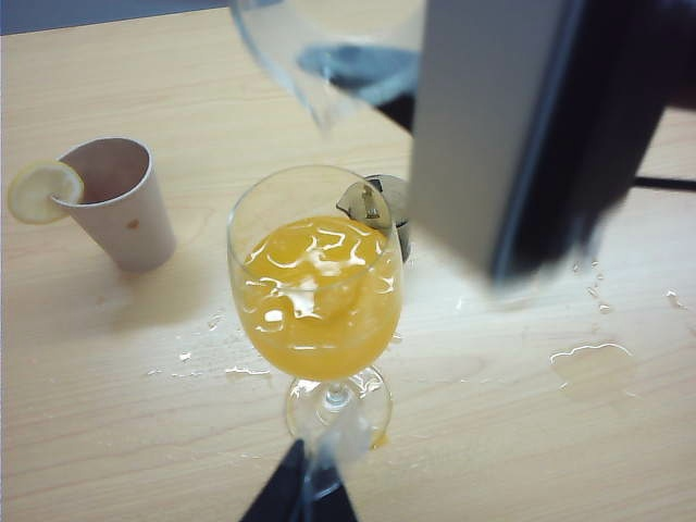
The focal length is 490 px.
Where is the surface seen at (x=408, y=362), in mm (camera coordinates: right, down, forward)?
(38, 75, 369)

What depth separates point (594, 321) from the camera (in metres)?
0.387

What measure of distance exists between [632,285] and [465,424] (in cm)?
18.7

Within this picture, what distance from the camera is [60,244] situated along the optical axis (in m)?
0.443

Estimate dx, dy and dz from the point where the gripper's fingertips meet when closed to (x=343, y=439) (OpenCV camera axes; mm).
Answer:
(0, 83, 241)

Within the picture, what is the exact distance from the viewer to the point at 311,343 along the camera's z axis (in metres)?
0.202

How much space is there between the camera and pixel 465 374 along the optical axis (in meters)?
0.363

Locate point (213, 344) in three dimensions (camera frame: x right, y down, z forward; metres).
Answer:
(-0.111, 0.063, 0.382)

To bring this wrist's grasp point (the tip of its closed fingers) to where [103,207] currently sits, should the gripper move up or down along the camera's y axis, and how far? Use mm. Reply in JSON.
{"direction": "up", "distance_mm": 76}

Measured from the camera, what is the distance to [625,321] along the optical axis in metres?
0.386

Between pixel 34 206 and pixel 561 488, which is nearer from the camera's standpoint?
pixel 561 488

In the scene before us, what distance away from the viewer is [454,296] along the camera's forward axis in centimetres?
40.3

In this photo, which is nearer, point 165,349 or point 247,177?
point 165,349

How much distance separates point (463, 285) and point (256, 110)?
12.14 inches

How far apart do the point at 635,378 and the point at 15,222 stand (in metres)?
0.541

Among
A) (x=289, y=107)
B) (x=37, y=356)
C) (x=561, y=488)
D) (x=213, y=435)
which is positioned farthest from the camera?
(x=289, y=107)

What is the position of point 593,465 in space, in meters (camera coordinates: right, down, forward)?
(0.154, 0.133, 0.324)

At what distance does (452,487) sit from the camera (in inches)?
12.54

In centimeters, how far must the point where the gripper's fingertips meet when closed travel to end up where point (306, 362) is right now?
11.3

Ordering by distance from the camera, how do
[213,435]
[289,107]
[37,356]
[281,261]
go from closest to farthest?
1. [281,261]
2. [213,435]
3. [37,356]
4. [289,107]

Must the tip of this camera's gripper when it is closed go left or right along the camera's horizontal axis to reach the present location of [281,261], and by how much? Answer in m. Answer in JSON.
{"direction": "left", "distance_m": 0.024}

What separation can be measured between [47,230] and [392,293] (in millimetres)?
380

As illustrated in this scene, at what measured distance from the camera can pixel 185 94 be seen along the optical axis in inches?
22.40

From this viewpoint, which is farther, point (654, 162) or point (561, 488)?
point (654, 162)

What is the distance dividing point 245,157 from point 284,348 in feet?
1.125

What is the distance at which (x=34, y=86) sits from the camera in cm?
58.4

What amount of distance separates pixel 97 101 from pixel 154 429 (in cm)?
40.0
